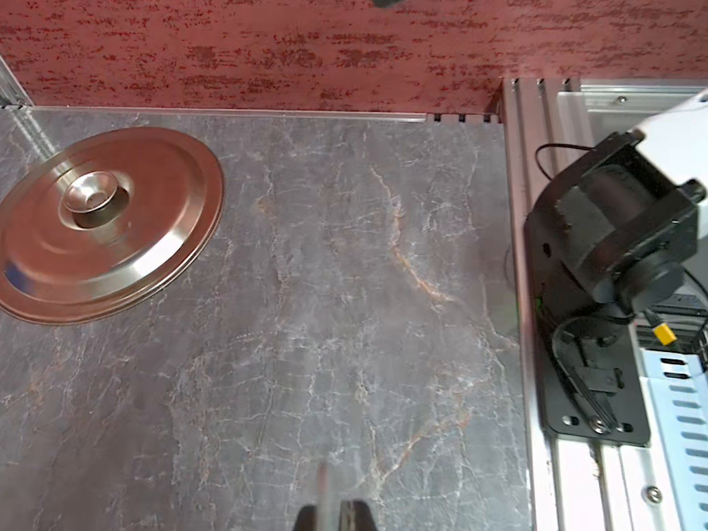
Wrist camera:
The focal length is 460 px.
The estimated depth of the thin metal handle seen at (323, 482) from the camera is 12.8 in.
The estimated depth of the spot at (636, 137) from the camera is 11.0 in.
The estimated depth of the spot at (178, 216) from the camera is 18.8 in.
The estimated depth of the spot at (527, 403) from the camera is 14.1 in.
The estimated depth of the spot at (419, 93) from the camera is 24.4 in.
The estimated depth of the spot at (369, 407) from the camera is 14.4 in.
